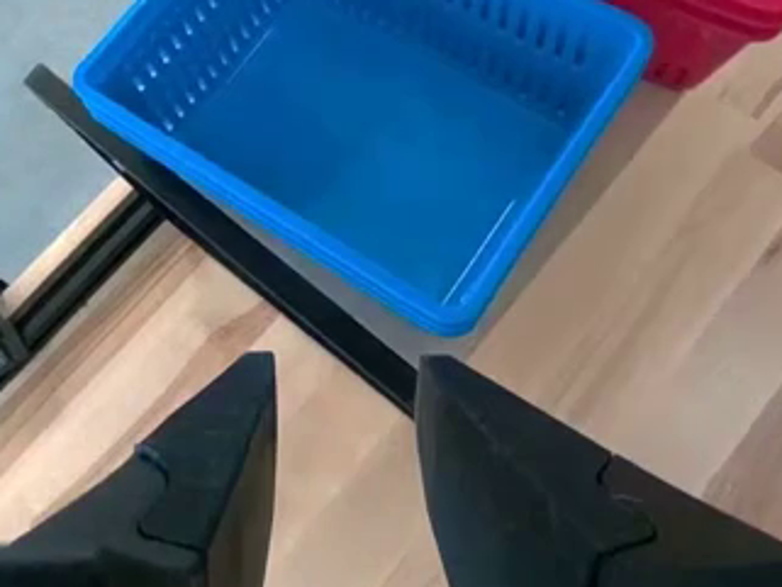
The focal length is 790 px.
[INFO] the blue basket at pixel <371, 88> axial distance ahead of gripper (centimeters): 37
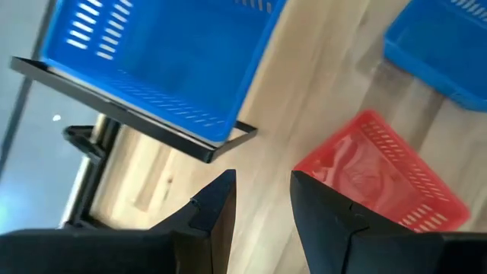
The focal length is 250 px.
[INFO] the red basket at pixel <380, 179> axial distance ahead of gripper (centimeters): 19
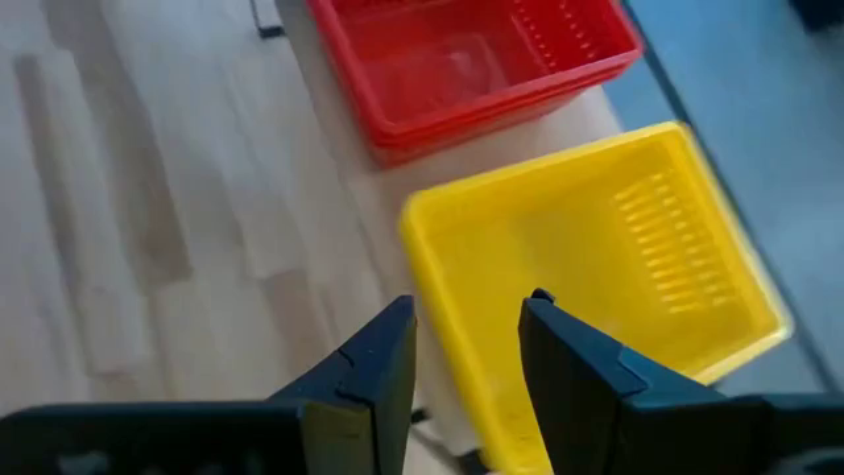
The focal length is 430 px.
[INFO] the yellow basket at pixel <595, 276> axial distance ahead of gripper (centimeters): 13
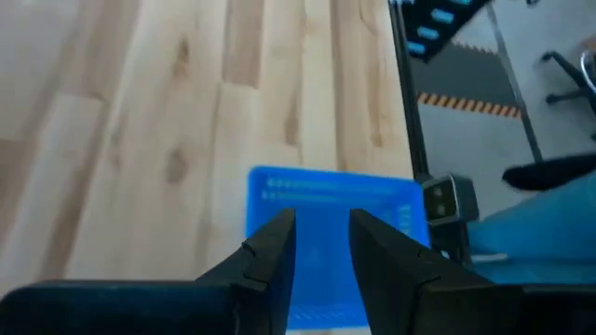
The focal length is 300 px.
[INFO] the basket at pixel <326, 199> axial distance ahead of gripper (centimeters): 16
